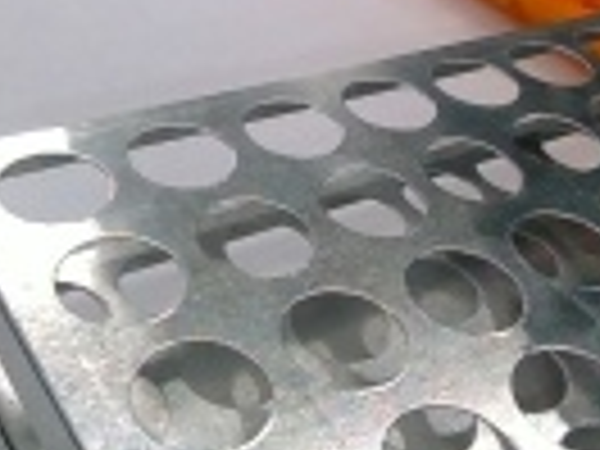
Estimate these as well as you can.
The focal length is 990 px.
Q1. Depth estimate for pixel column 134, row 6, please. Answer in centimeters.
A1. 36.1 cm

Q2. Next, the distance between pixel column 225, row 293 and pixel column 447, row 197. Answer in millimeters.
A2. 48 mm

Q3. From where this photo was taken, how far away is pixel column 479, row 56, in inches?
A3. 8.4 in

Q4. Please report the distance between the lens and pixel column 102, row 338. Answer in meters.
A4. 0.136 m

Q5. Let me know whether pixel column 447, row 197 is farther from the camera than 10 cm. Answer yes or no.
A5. yes

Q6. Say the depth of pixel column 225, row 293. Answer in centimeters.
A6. 14.5 cm

